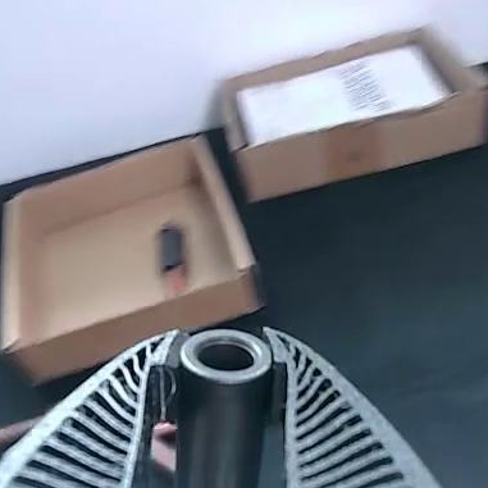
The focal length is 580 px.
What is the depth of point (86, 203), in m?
0.471
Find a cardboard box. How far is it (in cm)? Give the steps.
Location: (85, 296)
Opposite edges: (1, 297), (239, 217)
Apparent size = sqrt((239 - 1)**2 + (297 - 217)**2) = 251 px
Physical size ~ 16.3 cm
Depth = focal length * physical size / apparent size = 580 * 16.3 / 251 = 37.7 cm
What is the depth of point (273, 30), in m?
0.479
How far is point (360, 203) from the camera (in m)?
0.431
